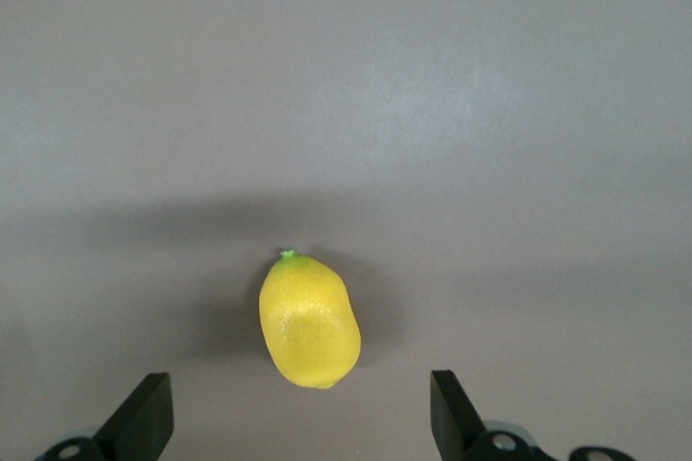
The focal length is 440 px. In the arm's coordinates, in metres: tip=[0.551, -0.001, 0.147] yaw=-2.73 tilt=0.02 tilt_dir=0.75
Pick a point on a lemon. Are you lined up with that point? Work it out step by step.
Lemon: pixel (311, 335)
Where the gripper would land: (315, 296)
Gap right in the picture ≈ -0.002 m
Gap up in the picture ≈ -0.023 m
Picture right, in the arm's axes = (cos(yaw), sin(yaw)) = (cos(-2.73), sin(-2.73)) = (-0.916, -0.400)
Picture up, in the arm's axes = (-sin(yaw), cos(yaw)) = (0.400, -0.916)
Move = gap right · picture right + gap up · picture up = -0.002 · (-0.916, -0.400) + (-0.023) · (0.400, -0.916) = (-0.007, 0.022) m
New position = tip + move = (0.551, -0.001) + (-0.007, 0.022) = (0.544, 0.021) m
Distance to move = √((-0.007)² + 0.022²) = 0.023 m
Lined up (within 0.02 m)? 0.023 ≥ 0.02, so no
